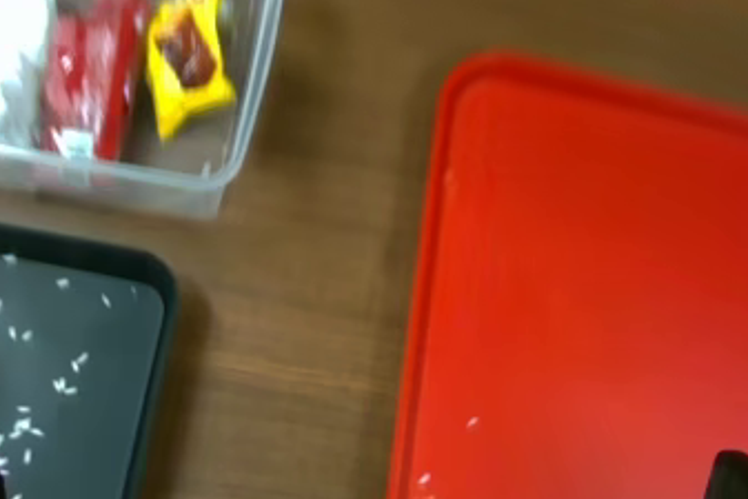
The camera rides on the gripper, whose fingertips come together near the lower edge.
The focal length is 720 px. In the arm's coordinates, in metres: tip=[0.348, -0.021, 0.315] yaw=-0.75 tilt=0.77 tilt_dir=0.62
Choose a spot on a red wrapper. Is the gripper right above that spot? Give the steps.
Red wrapper: pixel (96, 49)
Where the gripper would land: (247, 462)
Gap right in the picture ≈ -0.096 m
Gap up in the picture ≈ 0.214 m
Picture right, in the arm's axes = (cos(yaw), sin(yaw)) = (cos(-0.75), sin(-0.75)) = (0.732, -0.682)
Picture up, in the arm's axes = (-sin(yaw), cos(yaw)) = (0.682, 0.732)
Move = gap right · picture right + gap up · picture up = -0.096 · (0.732, -0.682) + 0.214 · (0.682, 0.732) = (0.076, 0.222) m
Target = tip + move = (0.348, -0.021) + (0.076, 0.222) = (0.424, 0.201) m
Length of the move = √(0.076² + 0.222²) = 0.235 m
Lined up (within 0.02 m)? 0.235 ≥ 0.02, so no
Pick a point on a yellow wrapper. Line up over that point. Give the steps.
Yellow wrapper: pixel (189, 83)
Where the gripper would land: (247, 462)
Gap right in the picture ≈ -0.046 m
Gap up in the picture ≈ 0.208 m
Picture right, in the arm's axes = (cos(yaw), sin(yaw)) = (cos(-0.75), sin(-0.75)) = (0.732, -0.682)
Picture up, in the arm's axes = (-sin(yaw), cos(yaw)) = (0.682, 0.732)
Move = gap right · picture right + gap up · picture up = -0.046 · (0.732, -0.682) + 0.208 · (0.682, 0.732) = (0.108, 0.184) m
Target = tip + move = (0.348, -0.021) + (0.108, 0.184) = (0.456, 0.163) m
Length of the move = √(0.108² + 0.184²) = 0.213 m
Lined up already (within 0.02 m)? 0.213 ≥ 0.02, so no
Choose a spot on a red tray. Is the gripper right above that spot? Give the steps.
Red tray: pixel (629, 351)
Where the gripper would land: (247, 462)
Gap right in the picture ≈ 0.237 m
Gap up in the picture ≈ 0.068 m
Picture right, in the arm's axes = (cos(yaw), sin(yaw)) = (cos(-0.75), sin(-0.75)) = (0.732, -0.682)
Picture up, in the arm's axes = (-sin(yaw), cos(yaw)) = (0.682, 0.732)
Move = gap right · picture right + gap up · picture up = 0.237 · (0.732, -0.682) + 0.068 · (0.682, 0.732) = (0.220, -0.112) m
Target = tip + move = (0.348, -0.021) + (0.220, -0.112) = (0.568, -0.133) m
Length of the move = √(0.220² + (-0.112)²) = 0.247 m
Lined up (within 0.02 m)? 0.247 ≥ 0.02, so no
